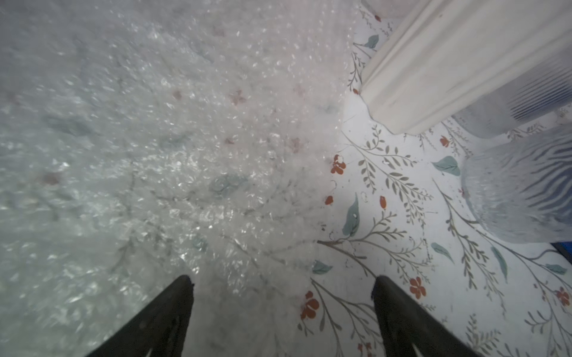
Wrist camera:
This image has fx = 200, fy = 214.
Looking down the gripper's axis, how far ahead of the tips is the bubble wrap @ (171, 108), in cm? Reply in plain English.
Along where the gripper points, the separation between its tips and the bubble wrap @ (171, 108) is 8.4 cm.
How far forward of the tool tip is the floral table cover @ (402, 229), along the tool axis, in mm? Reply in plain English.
In the pointing direction, the distance still to close between the jaws and the floral table cover @ (402, 229) is 65 mm.
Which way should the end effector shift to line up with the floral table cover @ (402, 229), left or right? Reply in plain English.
With respect to the fingers, the floral table cover @ (402, 229) is located on the right.
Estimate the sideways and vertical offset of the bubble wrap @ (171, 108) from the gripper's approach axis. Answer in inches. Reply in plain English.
Aligning the claw with the bubble wrap @ (171, 108) in the end effector's frame takes 3.2 in to the left and 2.5 in up.
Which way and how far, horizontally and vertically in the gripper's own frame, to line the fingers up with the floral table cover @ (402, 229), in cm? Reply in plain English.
The alignment correction needed for the floral table cover @ (402, 229) in the gripper's own frame is 9.5 cm to the right and 2.1 cm down.
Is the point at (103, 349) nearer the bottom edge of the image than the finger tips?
Yes.
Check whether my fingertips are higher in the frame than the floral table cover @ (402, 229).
No.
